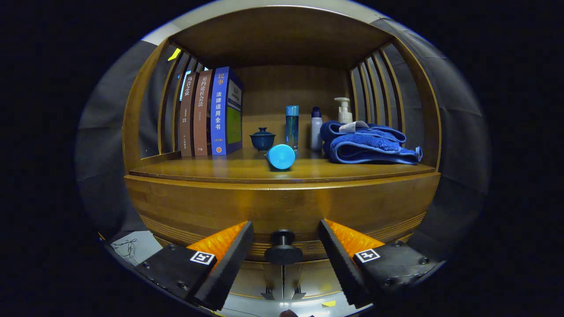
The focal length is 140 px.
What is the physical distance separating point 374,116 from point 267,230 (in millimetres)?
407

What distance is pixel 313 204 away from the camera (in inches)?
5.27

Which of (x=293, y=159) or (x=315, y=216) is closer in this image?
(x=315, y=216)

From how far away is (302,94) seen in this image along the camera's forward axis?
450mm

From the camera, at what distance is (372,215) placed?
0.464ft

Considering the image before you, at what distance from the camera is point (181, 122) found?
281mm

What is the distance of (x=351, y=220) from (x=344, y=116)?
352 millimetres

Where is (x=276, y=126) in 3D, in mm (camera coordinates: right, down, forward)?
(-28, -146, 471)

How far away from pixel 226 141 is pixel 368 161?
30.9 cm

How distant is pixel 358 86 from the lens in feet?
1.32

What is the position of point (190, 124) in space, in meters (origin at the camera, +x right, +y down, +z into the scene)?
(-0.235, -0.112, 0.288)

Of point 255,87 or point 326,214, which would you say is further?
point 255,87

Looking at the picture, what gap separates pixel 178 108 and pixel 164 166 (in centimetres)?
19.2

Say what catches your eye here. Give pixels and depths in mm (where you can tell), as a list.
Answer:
- blue cylinder (280, 157): 177 mm
- black drawer knob (282, 249)

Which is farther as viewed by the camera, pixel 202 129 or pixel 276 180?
pixel 202 129

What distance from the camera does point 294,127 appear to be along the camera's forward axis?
0.38 m

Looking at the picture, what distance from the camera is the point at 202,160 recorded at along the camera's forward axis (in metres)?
0.25

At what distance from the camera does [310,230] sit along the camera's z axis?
5.54 inches
